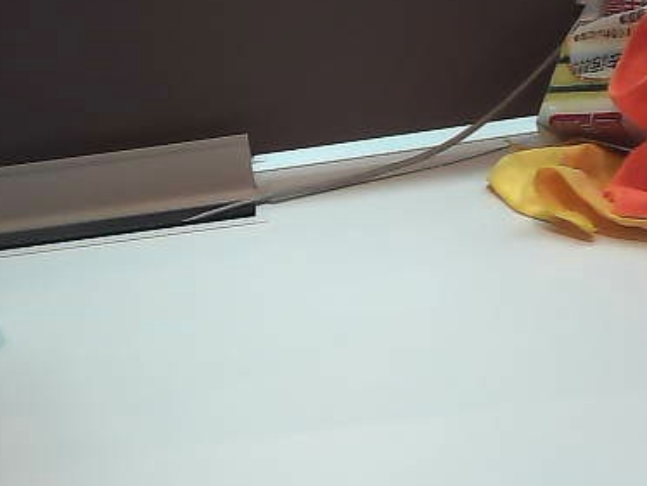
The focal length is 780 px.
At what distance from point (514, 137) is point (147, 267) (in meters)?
0.41

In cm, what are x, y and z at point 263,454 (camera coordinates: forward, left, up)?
(39.3, 3.0, -10.7)

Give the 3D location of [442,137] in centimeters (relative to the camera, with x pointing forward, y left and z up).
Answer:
(83.2, -12.3, 11.0)

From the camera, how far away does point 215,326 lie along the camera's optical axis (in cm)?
52.5

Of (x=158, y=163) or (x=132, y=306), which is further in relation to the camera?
(x=158, y=163)

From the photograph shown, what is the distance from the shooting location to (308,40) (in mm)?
782

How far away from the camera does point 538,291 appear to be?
52.2 cm

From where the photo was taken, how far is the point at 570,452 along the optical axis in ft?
1.21

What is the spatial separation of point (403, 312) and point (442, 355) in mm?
60

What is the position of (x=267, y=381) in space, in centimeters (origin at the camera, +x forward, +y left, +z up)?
(45.5, 3.3, -8.1)

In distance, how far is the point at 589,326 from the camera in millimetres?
474

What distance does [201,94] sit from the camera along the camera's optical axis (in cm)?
79.2

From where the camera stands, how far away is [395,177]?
773 millimetres

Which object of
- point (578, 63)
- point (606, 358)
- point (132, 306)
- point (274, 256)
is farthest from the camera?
point (578, 63)

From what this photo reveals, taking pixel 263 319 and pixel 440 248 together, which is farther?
pixel 440 248

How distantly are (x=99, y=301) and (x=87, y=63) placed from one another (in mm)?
294

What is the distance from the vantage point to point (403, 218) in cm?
66.9

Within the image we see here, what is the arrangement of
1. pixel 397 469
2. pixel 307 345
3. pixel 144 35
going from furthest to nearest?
pixel 144 35 → pixel 307 345 → pixel 397 469

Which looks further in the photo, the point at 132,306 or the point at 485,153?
the point at 485,153

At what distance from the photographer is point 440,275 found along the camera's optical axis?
56.1 cm

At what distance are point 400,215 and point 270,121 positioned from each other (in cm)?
20.6

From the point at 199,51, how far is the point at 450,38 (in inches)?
9.76

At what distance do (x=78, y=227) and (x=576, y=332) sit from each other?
48.0cm
